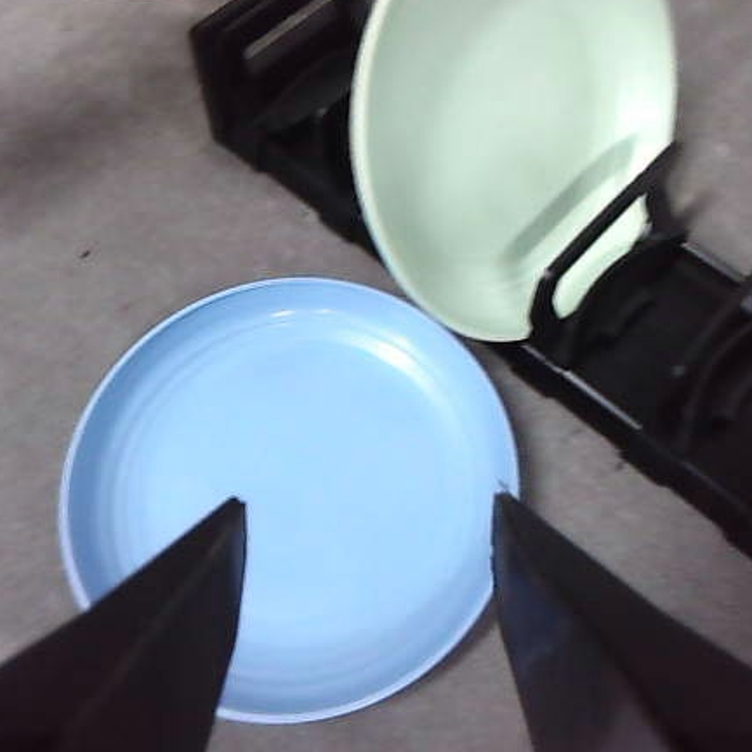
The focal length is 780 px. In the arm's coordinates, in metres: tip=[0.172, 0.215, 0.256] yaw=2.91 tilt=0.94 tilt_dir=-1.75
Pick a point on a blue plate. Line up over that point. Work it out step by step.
Blue plate: pixel (310, 398)
Where the gripper would land: (400, 715)
Gap right in the image ~ -0.043 m
Gap up in the image ~ 0.137 m
Image right, in the arm's axes = (cos(yaw), sin(yaw)) = (cos(2.91), sin(2.91)) = (-0.973, 0.230)
Image up, in the arm's axes = (-sin(yaw), cos(yaw)) = (-0.230, -0.973)
Move = gap right * image right + gap up * image up = -0.043 * (-0.973, 0.230) + 0.137 * (-0.230, -0.973) = (0.010, -0.143) m
New position = tip + move = (0.172, 0.215) + (0.010, -0.143) = (0.182, 0.072) m
Length of the move = sqrt(0.010**2 + (-0.143)**2) = 0.143 m
Already lined up (within 0.02 m)? 0.143 >= 0.02, so no
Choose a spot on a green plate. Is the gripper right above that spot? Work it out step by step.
Green plate: pixel (514, 92)
Where the gripper would land: (400, 715)
Gap right in the image ~ 0.059 m
Gap up in the image ~ 0.258 m
Image right, in the arm's axes = (cos(yaw), sin(yaw)) = (cos(2.91), sin(2.91)) = (-0.973, 0.230)
Image up, in the arm's axes = (-sin(yaw), cos(yaw)) = (-0.230, -0.973)
Move = gap right * image right + gap up * image up = 0.059 * (-0.973, 0.230) + 0.258 * (-0.230, -0.973) = (-0.117, -0.237) m
New position = tip + move = (0.172, 0.215) + (-0.117, -0.237) = (0.055, -0.022) m
Length of the move = sqrt((-0.117)**2 + (-0.237)**2) = 0.264 m
Lined up (within 0.02 m)? 0.264 >= 0.02, so no
